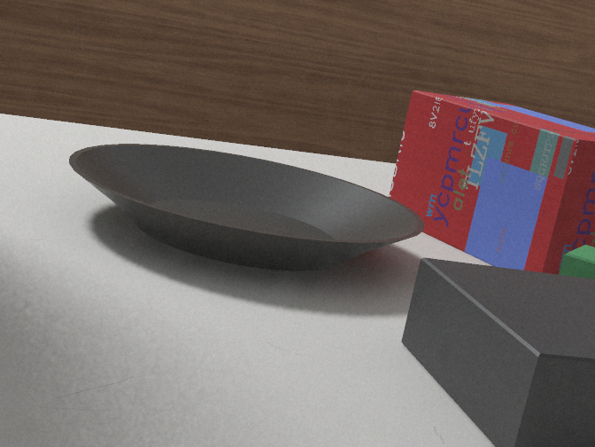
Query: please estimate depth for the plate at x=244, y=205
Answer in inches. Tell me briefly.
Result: The plate at x=244, y=205 is at a depth of 19.6 inches.
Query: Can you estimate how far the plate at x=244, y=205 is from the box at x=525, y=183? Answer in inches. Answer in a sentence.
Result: In the real scene, the box at x=525, y=183 and the plate at x=244, y=205 are separated by 5.4 inches, point to point.
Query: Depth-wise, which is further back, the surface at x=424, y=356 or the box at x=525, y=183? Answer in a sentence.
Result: Looking at the surface at x=424, y=356 and the box at x=525, y=183, the one further back is the box at x=525, y=183.
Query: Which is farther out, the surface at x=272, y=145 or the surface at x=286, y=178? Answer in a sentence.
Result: Of the two, the surface at x=272, y=145 and the surface at x=286, y=178, the farther is the surface at x=272, y=145.
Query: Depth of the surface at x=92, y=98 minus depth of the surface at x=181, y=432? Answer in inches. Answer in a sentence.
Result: The depth of the surface at x=92, y=98 exceeds that of the surface at x=181, y=432 by 28.9 inches.
